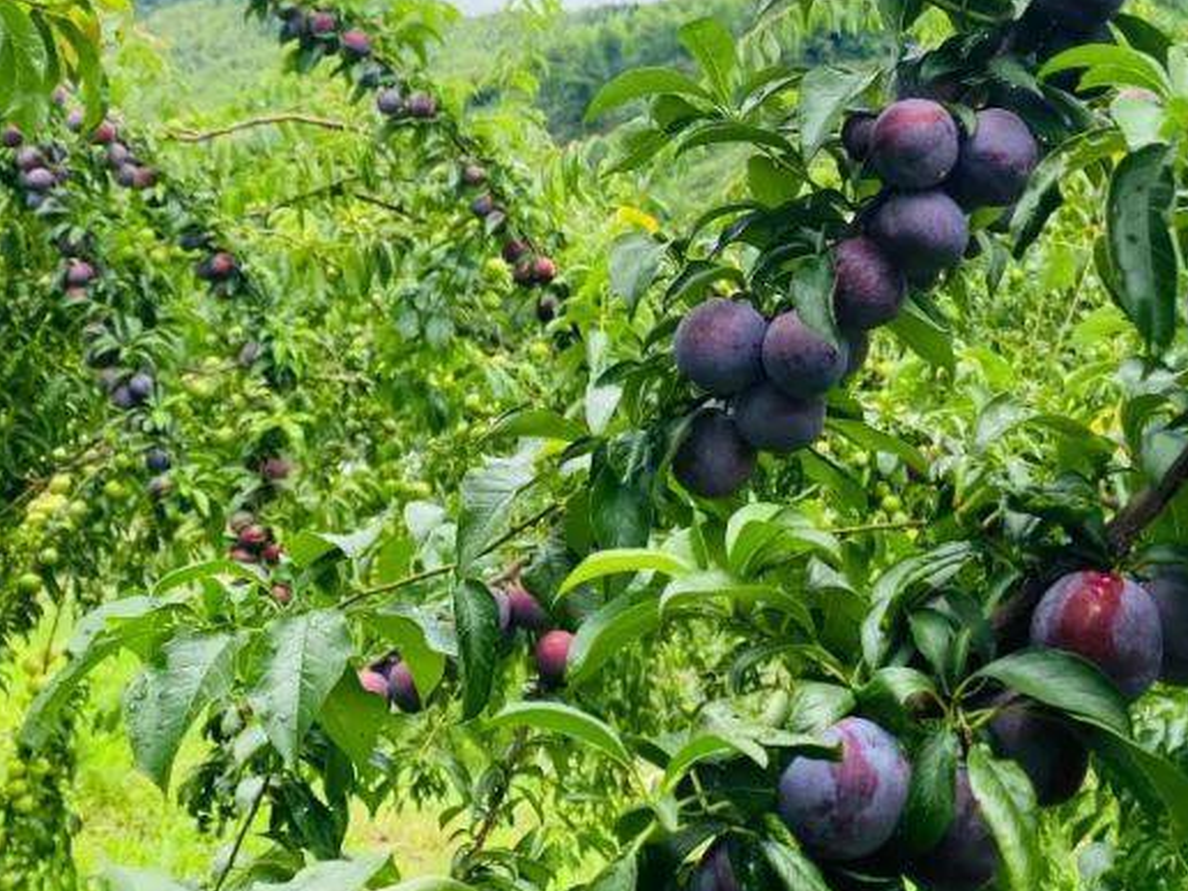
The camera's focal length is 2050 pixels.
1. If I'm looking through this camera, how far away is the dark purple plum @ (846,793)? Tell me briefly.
About 0.812 m.
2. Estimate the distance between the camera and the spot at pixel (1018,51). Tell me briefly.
Looks like 1.057 m.
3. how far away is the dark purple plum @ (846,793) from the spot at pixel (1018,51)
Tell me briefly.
Estimated: 0.403 m.
